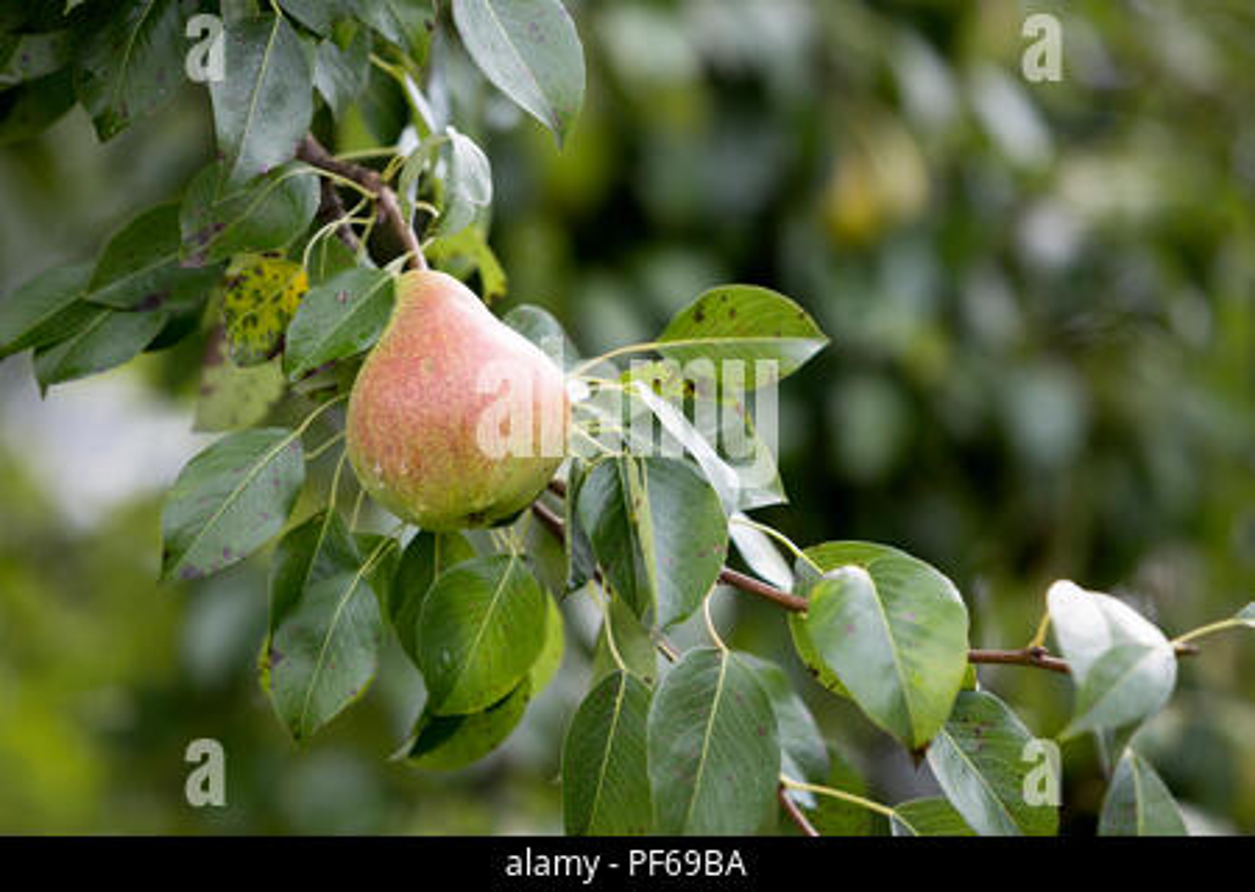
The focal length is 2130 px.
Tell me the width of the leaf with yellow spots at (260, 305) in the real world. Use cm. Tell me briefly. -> The physical width of the leaf with yellow spots at (260, 305) comes out to 2.5cm.
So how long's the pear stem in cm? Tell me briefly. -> The longest side of the pear stem is approximately 6.1cm.
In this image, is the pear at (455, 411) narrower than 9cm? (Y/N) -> Y.
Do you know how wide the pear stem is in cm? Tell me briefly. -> From the image, the width of the pear stem is estimated at 0.6cm.
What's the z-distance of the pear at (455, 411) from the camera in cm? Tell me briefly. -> In camera coordinates, the pear at (455, 411) has a depth of 67.0cm.
